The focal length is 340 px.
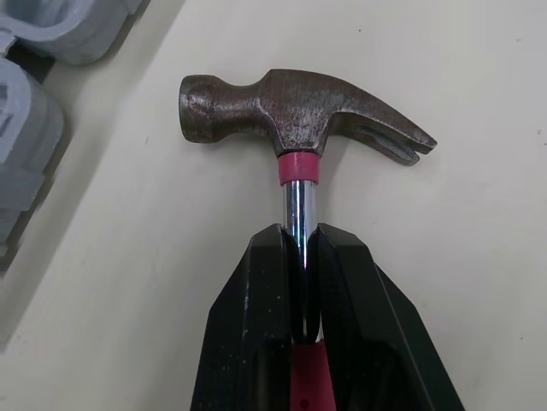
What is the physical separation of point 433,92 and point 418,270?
59 mm

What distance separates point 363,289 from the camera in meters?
0.066

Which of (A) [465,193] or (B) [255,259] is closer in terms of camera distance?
(B) [255,259]

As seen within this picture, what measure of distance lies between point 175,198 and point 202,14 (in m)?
0.069

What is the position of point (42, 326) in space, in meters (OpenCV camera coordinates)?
(-0.074, 0.038, 0.106)

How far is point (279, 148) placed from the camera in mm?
96

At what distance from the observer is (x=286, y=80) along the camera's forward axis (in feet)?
0.315

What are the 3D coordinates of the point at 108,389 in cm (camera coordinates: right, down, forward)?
(-5.0, 5.5, 10.2)

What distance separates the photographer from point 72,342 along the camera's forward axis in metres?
0.105

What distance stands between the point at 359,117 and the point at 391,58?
0.035 m

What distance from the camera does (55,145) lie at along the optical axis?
0.107 meters

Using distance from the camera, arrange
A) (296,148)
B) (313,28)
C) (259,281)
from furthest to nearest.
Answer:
1. (313,28)
2. (296,148)
3. (259,281)

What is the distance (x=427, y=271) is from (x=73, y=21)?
13.1 cm

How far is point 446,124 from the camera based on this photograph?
109 mm

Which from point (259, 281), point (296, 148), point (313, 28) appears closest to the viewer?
point (259, 281)

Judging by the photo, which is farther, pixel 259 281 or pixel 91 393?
pixel 91 393

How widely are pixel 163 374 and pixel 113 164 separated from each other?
0.069 m

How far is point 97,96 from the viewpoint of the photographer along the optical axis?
0.379ft

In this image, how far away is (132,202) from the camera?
110 mm

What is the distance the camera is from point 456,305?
0.099m

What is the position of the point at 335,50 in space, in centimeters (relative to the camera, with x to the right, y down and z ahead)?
(2.2, -5.5, 11.6)

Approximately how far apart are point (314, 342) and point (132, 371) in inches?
2.29

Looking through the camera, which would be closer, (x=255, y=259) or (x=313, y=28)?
(x=255, y=259)
